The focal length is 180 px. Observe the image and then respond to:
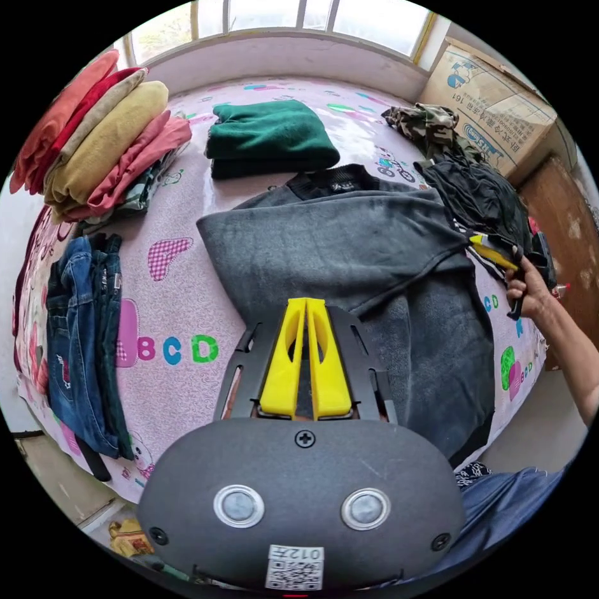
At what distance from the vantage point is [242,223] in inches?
9.61

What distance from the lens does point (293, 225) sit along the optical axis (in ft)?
0.848

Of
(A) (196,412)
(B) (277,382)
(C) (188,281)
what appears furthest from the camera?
(C) (188,281)

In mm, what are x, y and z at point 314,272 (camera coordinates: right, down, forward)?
(20, -35, 231)

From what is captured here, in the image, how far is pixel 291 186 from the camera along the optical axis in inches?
11.61

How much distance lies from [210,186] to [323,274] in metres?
0.301

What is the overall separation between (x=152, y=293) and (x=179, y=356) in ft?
0.394

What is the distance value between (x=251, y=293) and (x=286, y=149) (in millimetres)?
286

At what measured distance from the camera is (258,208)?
0.258 meters

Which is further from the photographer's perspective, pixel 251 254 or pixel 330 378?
pixel 251 254

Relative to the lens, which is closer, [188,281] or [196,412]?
[196,412]

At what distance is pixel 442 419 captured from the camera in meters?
0.215

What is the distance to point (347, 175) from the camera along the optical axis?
1.074 ft

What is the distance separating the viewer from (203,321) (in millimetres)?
232

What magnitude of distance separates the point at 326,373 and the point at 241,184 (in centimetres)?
37.1

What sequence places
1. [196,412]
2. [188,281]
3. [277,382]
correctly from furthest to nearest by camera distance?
1. [188,281]
2. [196,412]
3. [277,382]

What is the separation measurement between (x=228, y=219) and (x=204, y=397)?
257 millimetres

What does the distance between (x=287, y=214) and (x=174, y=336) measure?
0.253 m

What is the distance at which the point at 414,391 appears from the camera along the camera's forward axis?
230 mm

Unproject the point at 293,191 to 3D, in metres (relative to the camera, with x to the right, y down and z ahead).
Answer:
(-0.012, -0.197, 0.295)

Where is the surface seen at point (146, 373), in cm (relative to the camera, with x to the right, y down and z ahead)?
(-24.5, 11.7, 20.6)

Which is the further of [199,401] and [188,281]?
[188,281]

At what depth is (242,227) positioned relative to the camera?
0.795ft
